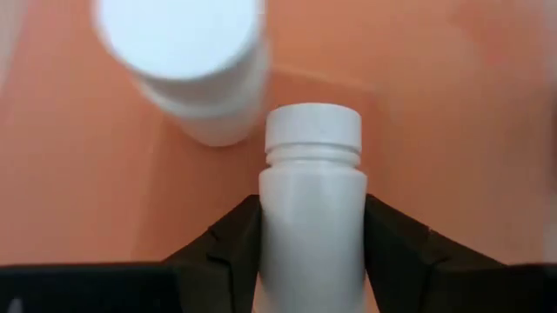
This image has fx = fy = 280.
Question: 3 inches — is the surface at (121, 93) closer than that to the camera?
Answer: nope

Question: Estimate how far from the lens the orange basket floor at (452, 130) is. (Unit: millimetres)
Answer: around 144 millimetres

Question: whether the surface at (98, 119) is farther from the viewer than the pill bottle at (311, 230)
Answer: yep

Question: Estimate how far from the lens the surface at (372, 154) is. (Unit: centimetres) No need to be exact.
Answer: around 14 centimetres

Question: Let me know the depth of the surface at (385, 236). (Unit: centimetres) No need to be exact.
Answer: around 8 centimetres

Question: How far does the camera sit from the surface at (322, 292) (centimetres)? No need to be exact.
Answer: around 8 centimetres

